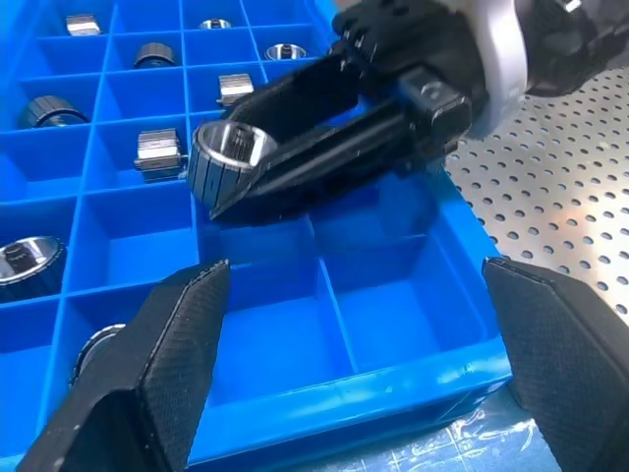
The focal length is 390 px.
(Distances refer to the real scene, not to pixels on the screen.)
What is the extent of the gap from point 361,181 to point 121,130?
14.8cm

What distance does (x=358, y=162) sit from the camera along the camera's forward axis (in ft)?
0.441

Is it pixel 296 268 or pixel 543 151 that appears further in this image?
pixel 543 151

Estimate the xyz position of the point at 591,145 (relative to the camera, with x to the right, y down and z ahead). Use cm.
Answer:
(23.2, -7.9, 32.2)

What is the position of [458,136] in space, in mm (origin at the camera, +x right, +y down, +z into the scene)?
(50, -36, 134)

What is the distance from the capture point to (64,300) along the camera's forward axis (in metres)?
0.149

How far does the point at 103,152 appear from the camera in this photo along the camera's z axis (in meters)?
0.214

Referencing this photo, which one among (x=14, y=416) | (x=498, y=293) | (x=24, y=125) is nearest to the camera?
(x=498, y=293)

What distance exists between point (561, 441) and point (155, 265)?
18.5 centimetres

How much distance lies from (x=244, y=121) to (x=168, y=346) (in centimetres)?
12.4

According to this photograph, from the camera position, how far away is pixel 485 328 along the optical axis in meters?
0.153

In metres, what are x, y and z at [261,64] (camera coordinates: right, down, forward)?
(-0.034, -0.111, 0.244)

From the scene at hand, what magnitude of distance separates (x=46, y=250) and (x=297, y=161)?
0.127 metres

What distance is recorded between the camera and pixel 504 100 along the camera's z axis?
14.0cm

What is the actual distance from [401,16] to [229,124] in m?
0.078

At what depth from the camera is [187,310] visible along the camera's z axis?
0.075 meters

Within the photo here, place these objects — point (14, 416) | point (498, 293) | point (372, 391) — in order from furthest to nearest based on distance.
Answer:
1. point (14, 416)
2. point (372, 391)
3. point (498, 293)

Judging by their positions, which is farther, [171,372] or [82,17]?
[82,17]

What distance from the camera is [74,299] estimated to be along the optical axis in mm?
152

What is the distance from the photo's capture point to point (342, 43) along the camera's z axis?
0.533 ft

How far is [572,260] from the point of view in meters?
0.245

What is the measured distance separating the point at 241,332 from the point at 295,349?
0.091 feet

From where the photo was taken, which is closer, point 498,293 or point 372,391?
point 498,293
